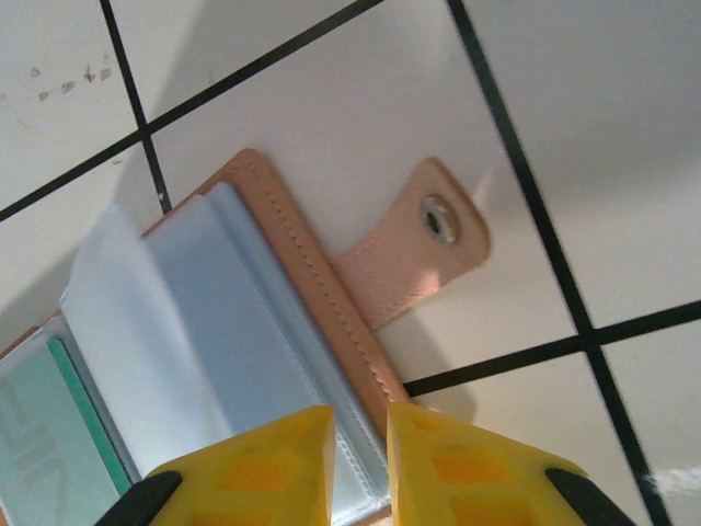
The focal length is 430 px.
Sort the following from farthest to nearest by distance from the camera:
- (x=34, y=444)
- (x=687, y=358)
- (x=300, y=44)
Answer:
(x=34, y=444) > (x=300, y=44) > (x=687, y=358)

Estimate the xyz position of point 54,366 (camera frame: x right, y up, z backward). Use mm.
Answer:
(-98, -33, -141)

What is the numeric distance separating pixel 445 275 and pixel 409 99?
0.152ft

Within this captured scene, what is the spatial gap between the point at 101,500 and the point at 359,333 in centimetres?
10.1

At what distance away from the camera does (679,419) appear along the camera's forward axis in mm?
93

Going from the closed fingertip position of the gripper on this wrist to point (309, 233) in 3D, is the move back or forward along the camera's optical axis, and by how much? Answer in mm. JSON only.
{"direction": "forward", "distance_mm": 26}

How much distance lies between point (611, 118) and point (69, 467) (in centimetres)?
18.5

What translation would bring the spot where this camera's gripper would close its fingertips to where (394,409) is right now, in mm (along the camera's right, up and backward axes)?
(7, 7, 8)

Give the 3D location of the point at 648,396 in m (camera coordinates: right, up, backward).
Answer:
(0.066, -0.028, -0.095)

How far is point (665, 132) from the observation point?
0.093 meters

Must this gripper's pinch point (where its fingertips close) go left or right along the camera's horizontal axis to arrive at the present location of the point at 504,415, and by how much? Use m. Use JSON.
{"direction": "right", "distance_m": 0.035}

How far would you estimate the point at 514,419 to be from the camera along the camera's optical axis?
4.08 inches

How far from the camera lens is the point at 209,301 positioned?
12.5 cm

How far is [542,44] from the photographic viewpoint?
10.1 centimetres

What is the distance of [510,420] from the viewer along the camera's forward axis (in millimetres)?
104

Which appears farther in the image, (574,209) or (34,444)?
(34,444)

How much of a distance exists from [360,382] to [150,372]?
0.065 m

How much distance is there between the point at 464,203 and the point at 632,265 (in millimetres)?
39

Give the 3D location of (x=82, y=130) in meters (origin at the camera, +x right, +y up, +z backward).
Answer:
(-0.092, 0.047, -0.147)

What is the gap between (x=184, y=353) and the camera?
0.416 ft

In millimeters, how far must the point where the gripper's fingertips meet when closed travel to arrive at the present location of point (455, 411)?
29

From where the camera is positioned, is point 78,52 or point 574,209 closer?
point 574,209

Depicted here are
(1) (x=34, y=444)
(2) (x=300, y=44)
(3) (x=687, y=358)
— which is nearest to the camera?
(3) (x=687, y=358)

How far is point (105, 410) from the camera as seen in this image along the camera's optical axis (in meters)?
0.136

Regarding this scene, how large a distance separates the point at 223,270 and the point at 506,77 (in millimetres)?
90

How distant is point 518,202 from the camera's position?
10.3 cm

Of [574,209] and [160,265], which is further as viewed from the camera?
[160,265]
